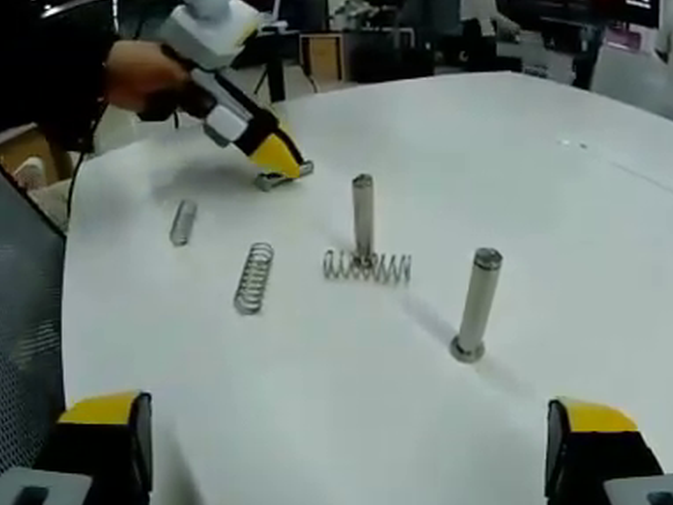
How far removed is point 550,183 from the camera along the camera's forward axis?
323 millimetres

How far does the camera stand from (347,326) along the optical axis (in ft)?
0.638

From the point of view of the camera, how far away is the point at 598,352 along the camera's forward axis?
0.517ft

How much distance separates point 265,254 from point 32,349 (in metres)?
0.183

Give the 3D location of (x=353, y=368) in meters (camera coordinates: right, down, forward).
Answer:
(0.008, 0.055, 0.171)

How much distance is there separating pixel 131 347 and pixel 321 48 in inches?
182.42

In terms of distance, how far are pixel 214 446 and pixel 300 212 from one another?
0.656ft

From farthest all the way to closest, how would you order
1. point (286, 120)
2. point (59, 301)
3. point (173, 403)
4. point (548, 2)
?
point (548, 2) > point (286, 120) > point (59, 301) > point (173, 403)

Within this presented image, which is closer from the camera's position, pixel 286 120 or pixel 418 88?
pixel 286 120

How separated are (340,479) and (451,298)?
0.120 metres

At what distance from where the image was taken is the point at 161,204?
33.5cm

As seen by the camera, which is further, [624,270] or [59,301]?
[59,301]

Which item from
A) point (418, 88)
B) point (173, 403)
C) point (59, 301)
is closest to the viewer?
point (173, 403)

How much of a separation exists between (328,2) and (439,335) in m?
5.642

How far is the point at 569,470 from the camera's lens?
62 millimetres

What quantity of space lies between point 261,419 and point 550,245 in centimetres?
22.2

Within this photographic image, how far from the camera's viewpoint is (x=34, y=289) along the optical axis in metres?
0.218

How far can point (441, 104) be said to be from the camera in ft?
1.938

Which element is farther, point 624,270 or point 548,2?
point 548,2

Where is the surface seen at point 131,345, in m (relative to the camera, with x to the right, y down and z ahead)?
(-0.118, 0.054, 0.187)

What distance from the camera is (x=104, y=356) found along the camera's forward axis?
179mm

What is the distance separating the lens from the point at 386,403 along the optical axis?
154mm

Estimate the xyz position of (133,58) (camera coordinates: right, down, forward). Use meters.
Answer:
(-0.174, -0.163, 0.252)
